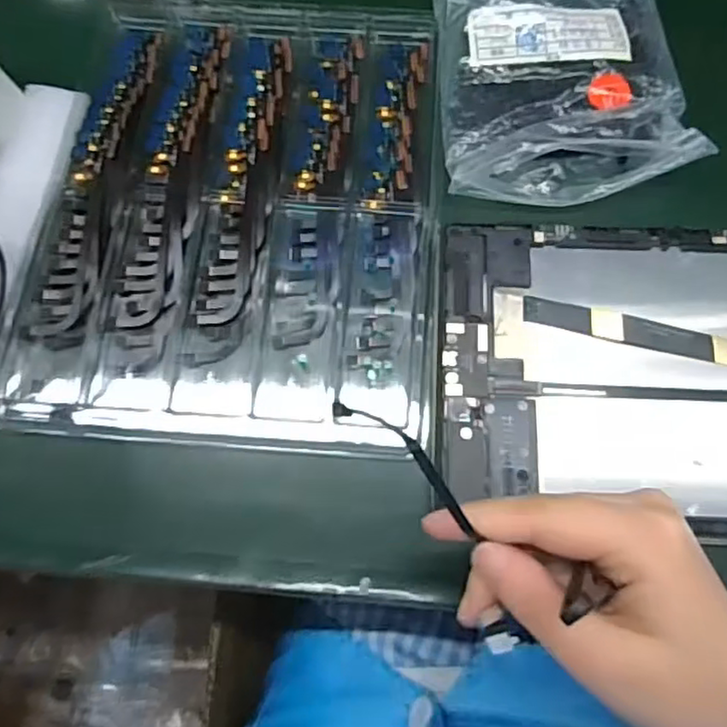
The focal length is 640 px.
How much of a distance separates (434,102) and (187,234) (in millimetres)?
165

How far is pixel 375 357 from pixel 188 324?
0.100 meters

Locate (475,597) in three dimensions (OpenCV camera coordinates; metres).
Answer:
(0.040, 0.079, 0.233)

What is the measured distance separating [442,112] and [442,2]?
8.1 centimetres

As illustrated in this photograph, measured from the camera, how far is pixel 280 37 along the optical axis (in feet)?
1.278

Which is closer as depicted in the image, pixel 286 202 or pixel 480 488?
pixel 480 488

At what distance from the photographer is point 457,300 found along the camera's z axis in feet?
1.057

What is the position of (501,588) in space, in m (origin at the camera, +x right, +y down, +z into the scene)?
(0.046, 0.072, 0.220)

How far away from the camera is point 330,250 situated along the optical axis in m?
0.353

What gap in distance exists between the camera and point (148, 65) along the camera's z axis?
1.254 ft

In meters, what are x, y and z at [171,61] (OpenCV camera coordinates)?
(-0.117, -0.187, 0.379)

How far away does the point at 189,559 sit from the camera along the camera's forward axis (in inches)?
12.94

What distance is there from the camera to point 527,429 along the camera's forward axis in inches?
11.96

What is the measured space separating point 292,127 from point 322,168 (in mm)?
33

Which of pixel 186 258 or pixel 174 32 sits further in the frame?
pixel 174 32

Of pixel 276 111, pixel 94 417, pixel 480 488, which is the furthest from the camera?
pixel 276 111

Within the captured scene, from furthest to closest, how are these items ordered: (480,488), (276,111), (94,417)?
1. (276,111)
2. (94,417)
3. (480,488)

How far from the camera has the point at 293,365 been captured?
13.38 inches

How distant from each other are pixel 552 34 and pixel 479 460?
252 mm

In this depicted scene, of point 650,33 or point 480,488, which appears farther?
point 650,33

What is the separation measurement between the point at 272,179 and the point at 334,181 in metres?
0.036

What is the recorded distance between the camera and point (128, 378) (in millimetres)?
342

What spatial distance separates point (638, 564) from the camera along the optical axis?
0.662 ft
